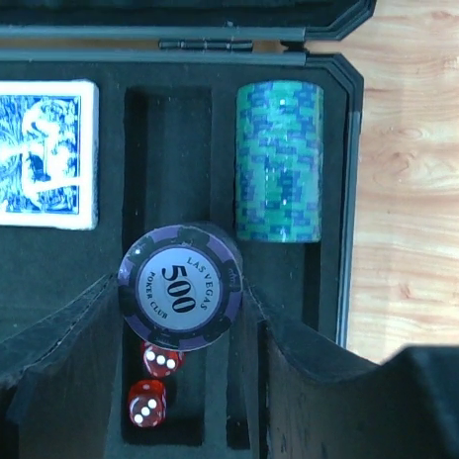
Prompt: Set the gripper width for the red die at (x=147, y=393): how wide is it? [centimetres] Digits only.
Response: 1.9

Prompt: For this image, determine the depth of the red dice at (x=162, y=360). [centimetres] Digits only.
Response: 20.9

